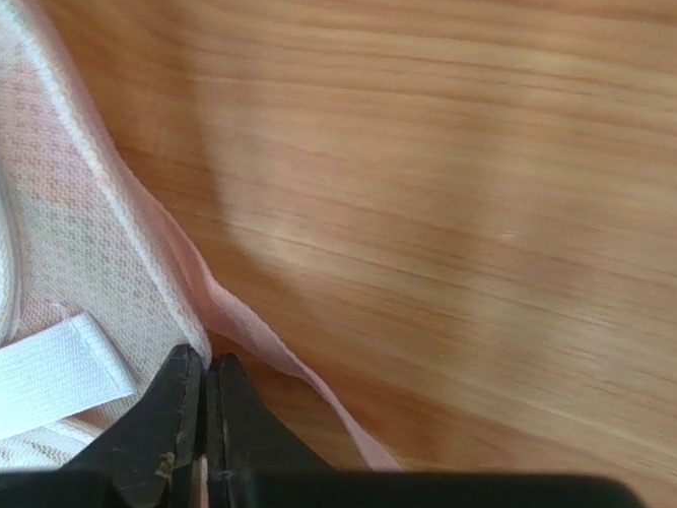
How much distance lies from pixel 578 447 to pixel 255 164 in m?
0.088

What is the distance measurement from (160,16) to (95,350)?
0.078 m

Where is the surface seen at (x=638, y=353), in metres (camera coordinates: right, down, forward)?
(0.056, 0.019, 0.138)

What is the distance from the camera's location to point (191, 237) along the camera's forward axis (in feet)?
0.485

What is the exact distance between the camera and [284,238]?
14.5 cm

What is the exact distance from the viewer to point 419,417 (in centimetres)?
14.5

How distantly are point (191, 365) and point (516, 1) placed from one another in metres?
0.094

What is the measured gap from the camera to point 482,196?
0.138 m

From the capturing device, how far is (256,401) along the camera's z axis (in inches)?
4.39

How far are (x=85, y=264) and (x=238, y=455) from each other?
0.262 ft

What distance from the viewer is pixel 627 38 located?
0.434 ft

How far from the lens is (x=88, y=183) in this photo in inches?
5.61

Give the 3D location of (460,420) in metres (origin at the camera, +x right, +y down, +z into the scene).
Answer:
(0.025, 0.035, 0.144)

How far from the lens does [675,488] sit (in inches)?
5.49

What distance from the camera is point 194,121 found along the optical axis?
14.5cm

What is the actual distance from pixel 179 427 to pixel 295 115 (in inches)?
2.88

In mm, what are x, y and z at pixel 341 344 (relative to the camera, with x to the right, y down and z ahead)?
(0, 20, 146)

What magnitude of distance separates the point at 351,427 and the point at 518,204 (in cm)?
5.8
